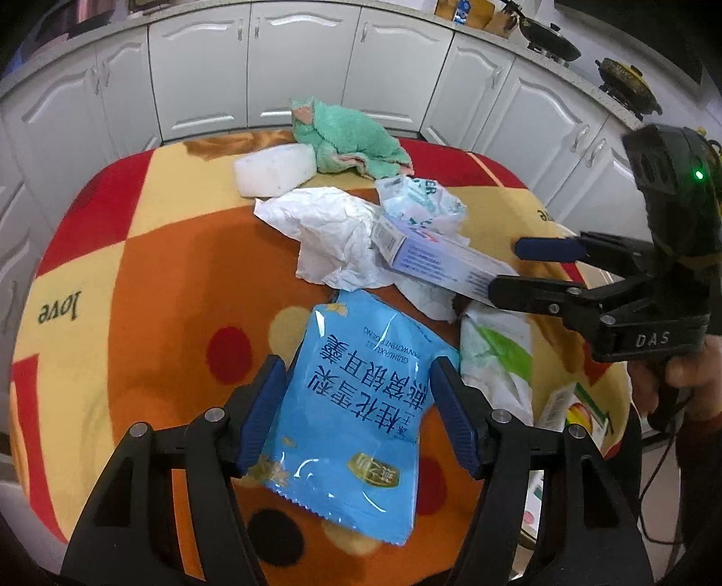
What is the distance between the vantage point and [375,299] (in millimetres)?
145

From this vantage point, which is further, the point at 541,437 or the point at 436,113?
the point at 436,113

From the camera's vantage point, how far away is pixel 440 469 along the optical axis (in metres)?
0.122

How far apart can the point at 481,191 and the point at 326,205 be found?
0.622ft

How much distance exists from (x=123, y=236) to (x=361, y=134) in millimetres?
214

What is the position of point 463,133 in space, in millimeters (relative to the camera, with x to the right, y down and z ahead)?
(470, -718, 1018)

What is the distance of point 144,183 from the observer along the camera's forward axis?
194 mm

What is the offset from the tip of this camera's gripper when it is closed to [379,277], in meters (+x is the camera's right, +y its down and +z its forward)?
(0.013, -0.045, 0.028)

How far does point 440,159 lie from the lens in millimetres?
290

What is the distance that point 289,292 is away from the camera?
0.164 meters

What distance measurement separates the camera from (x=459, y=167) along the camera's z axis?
288 mm

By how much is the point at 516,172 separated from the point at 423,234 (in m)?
0.934

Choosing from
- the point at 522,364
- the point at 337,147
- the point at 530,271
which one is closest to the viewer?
the point at 522,364

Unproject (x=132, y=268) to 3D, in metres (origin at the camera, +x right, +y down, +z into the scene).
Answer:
(-0.161, -0.019, 0.150)

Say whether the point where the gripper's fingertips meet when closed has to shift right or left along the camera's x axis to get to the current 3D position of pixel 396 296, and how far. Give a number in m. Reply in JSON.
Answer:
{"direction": "right", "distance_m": 0.025}

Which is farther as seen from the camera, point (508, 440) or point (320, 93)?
point (320, 93)

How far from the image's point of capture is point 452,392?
0.301 ft

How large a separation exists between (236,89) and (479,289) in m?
1.339

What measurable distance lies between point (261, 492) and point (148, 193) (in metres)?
0.252

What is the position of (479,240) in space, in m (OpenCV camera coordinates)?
(0.107, -0.048, 0.224)

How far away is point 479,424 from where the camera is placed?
7.3cm

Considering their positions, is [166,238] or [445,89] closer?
[166,238]

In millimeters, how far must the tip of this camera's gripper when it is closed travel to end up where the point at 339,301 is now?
35

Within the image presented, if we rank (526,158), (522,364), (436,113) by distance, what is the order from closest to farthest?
(522,364)
(526,158)
(436,113)

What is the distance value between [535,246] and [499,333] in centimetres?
8.6

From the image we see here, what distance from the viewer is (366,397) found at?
0.381 ft

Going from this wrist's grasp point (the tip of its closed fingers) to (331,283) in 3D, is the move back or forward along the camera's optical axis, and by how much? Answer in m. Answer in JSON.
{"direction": "forward", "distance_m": 0.028}
